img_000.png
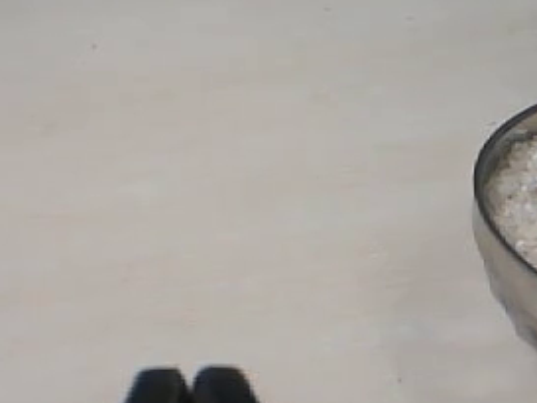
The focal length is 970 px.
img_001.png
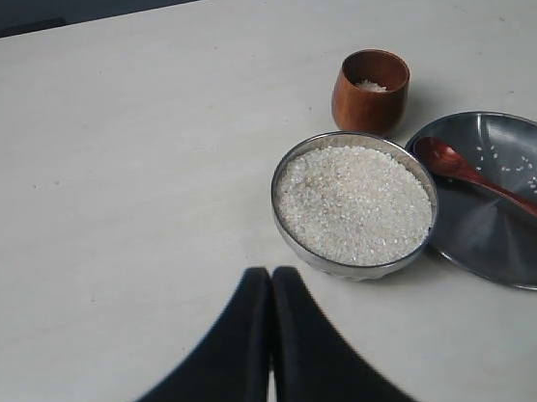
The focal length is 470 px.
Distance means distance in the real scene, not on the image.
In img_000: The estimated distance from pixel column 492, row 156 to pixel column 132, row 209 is 167 millimetres.
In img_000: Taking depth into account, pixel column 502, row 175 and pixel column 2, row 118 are 280 millimetres apart.
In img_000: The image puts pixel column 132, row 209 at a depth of 438 millimetres.
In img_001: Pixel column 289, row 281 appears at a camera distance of 107 millimetres.
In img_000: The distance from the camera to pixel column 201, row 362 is 359 millimetres.
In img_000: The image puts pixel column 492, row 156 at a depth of 348 millimetres.
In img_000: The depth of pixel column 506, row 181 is 345 millimetres.
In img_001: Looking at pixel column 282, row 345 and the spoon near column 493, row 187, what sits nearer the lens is pixel column 282, row 345.
